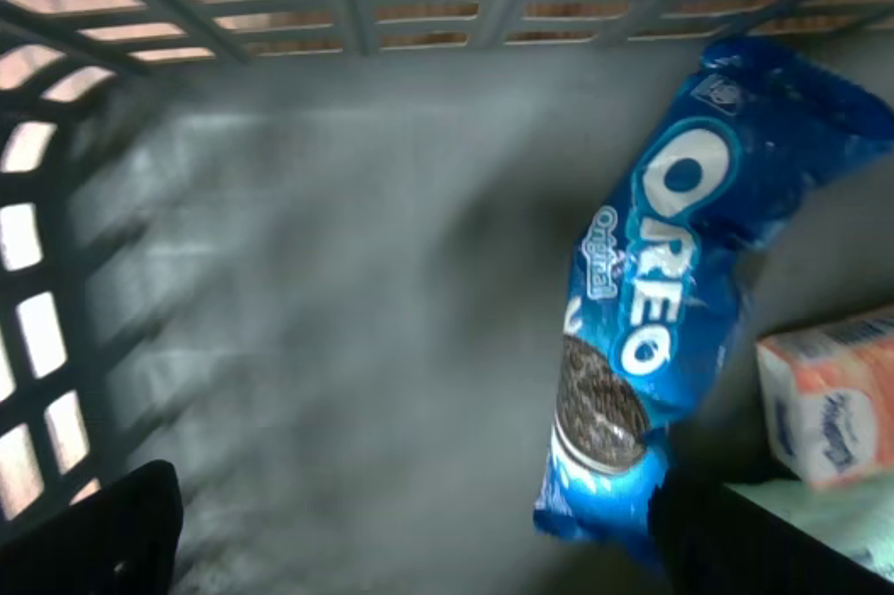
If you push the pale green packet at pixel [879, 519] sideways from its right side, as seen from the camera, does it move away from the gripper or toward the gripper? toward the gripper
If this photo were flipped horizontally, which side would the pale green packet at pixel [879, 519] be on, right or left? left
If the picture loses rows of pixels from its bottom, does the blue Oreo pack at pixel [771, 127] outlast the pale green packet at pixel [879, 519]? yes
